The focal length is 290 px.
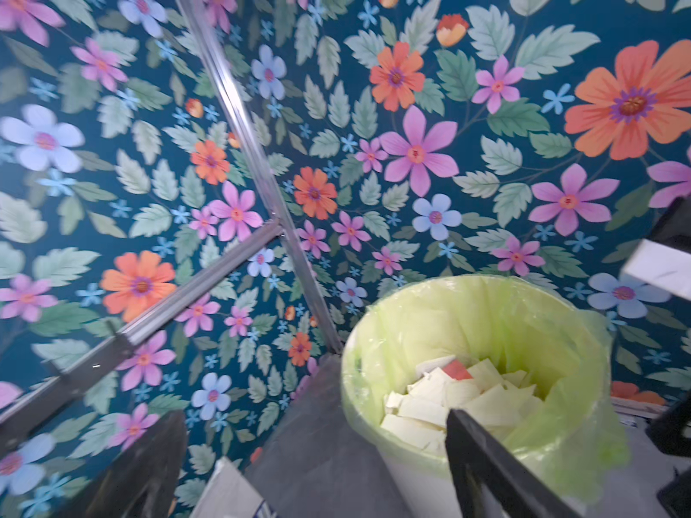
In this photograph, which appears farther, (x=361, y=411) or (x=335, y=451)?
(x=335, y=451)

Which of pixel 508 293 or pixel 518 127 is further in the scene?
pixel 518 127

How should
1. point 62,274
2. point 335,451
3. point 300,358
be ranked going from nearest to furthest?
point 62,274
point 335,451
point 300,358

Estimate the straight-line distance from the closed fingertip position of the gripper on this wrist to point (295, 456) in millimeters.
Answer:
640

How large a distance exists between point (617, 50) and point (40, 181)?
0.76 m

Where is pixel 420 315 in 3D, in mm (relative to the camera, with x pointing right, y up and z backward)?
(119, -86, -480)

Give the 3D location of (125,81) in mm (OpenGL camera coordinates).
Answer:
(-389, 294, -480)

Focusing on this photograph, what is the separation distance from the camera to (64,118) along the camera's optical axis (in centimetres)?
40.9

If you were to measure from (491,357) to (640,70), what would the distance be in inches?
14.73

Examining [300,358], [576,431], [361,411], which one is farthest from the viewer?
[300,358]

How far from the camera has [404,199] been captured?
0.58m

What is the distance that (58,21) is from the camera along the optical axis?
41.0 centimetres

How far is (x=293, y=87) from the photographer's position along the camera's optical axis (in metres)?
0.57

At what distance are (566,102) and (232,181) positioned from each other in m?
0.59

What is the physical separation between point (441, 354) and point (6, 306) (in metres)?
0.64

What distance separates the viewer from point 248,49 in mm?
579

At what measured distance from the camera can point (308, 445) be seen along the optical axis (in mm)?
633

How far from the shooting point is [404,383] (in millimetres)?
493

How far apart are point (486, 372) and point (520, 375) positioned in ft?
0.16

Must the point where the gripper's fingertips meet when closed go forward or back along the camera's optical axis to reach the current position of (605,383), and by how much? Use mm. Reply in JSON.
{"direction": "forward", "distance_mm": 162}

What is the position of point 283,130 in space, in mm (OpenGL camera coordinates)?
(-139, 266, -632)

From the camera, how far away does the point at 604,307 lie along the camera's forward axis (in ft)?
1.66

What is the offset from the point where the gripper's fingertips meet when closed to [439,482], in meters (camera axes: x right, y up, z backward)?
(0.094, -0.142, -0.180)

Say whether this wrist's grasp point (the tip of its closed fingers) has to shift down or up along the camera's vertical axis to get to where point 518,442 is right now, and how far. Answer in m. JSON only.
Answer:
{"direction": "down", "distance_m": 0.092}

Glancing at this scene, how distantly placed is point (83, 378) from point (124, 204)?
266 millimetres

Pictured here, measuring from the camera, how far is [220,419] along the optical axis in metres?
0.60

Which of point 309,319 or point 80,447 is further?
point 309,319
